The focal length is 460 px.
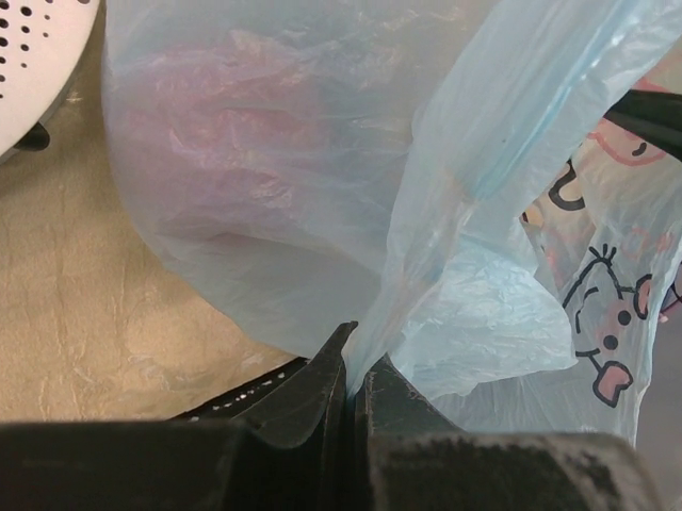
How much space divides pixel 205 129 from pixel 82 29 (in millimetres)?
51

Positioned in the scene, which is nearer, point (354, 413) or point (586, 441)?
point (586, 441)

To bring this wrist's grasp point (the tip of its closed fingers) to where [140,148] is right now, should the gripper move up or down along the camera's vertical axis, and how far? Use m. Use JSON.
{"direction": "up", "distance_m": 0.067}

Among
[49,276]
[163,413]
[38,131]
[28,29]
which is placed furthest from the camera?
[163,413]

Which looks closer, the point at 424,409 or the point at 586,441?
the point at 586,441

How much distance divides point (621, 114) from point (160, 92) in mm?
156

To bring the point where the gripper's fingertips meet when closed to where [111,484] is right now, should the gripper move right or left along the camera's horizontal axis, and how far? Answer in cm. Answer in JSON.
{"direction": "left", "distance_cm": 2.1}

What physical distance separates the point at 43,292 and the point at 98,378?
0.05 meters

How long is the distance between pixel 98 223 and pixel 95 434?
19.4cm

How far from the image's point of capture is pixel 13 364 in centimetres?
20.1

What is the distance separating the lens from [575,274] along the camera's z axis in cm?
20.9

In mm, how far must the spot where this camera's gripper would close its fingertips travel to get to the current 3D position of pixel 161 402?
137

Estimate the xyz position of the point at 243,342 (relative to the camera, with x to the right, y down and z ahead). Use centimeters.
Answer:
(-5.1, 4.6, 25.0)

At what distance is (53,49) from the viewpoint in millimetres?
132

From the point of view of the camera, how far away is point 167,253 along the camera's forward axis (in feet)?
0.67

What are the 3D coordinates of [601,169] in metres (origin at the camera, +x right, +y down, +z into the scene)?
(0.121, -0.040, 0.201)

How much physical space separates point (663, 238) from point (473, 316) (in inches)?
4.56

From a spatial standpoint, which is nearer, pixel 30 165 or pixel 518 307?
pixel 518 307

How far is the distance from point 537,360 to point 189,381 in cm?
17.3

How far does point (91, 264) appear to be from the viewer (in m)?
0.21

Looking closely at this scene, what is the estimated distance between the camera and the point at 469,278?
0.430ft

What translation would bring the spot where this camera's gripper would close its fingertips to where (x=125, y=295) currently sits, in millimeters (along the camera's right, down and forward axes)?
(-104, -7, 69)

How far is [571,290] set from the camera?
8.17 inches

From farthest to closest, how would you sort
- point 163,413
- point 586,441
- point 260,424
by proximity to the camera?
point 163,413, point 260,424, point 586,441

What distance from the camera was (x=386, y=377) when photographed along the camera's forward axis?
0.318 feet

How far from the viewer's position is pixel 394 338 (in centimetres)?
11.0

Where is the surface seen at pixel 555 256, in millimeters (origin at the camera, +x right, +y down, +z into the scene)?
(105, 0, 214)
